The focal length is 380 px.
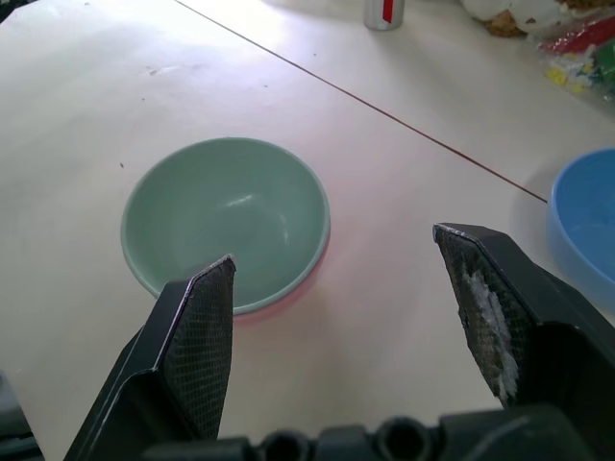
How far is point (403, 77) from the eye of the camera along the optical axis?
0.439 m

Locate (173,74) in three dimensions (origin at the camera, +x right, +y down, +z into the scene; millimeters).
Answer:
(-155, -186, 448)

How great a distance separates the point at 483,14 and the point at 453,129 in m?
0.185

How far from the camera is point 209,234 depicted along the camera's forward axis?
0.968 feet

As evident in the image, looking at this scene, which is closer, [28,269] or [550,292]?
[550,292]

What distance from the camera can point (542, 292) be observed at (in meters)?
0.063

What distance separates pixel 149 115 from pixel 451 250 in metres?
0.394

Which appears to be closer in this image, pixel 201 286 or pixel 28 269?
pixel 201 286

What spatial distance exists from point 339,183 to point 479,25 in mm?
337

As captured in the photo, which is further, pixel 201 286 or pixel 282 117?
pixel 282 117

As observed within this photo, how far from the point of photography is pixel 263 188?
29.4cm

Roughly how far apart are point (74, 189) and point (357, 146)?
10.88 inches

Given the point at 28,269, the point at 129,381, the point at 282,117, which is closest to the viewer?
the point at 129,381

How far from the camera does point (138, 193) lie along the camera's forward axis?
254 mm

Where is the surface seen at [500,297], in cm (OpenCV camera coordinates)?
(3.6, 1.2, 6.8)

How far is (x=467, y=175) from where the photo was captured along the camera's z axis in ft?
1.155

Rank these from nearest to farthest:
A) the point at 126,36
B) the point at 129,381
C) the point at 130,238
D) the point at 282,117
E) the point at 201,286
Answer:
the point at 129,381, the point at 201,286, the point at 130,238, the point at 282,117, the point at 126,36

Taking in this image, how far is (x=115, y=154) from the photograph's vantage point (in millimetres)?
379

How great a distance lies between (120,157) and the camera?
377 mm

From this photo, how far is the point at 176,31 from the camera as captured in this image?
0.509 m

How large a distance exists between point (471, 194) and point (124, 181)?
1.062ft

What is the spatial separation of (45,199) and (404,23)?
47.3 cm

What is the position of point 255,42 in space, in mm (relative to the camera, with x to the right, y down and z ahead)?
(-62, -246, 492)
